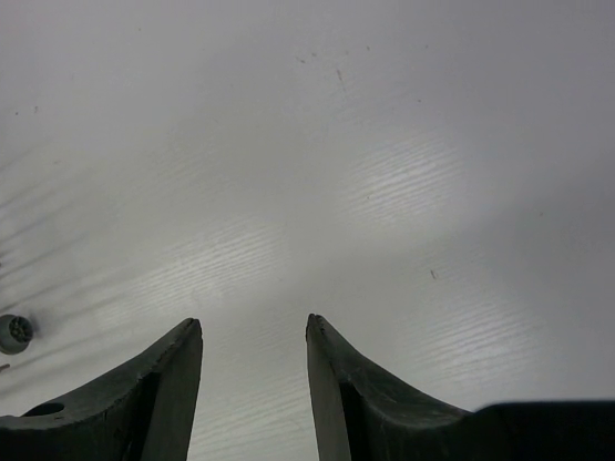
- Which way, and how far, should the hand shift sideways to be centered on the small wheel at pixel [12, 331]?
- 21.4 centimetres to the left, approximately.
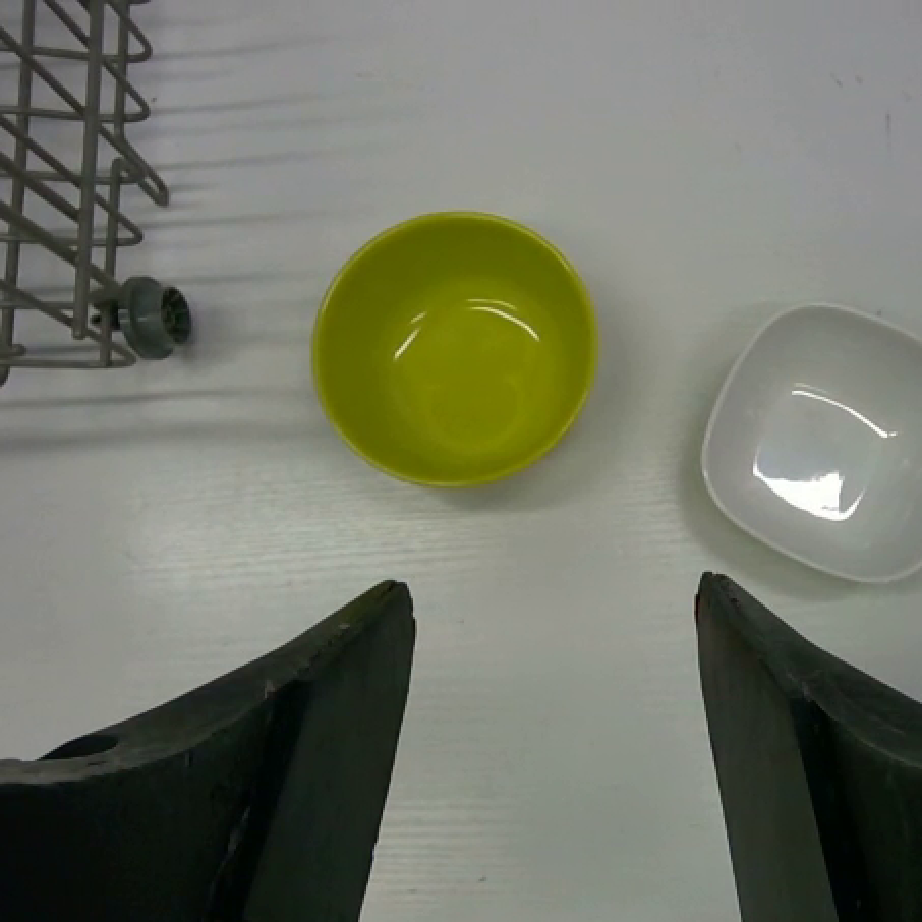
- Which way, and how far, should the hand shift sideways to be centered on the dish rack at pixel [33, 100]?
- 24.9 centimetres to the left, approximately.
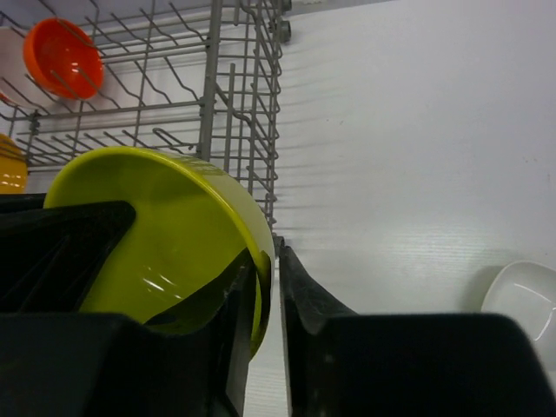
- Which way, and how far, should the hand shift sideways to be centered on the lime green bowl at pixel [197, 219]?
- 3.8 centimetres to the left, approximately.
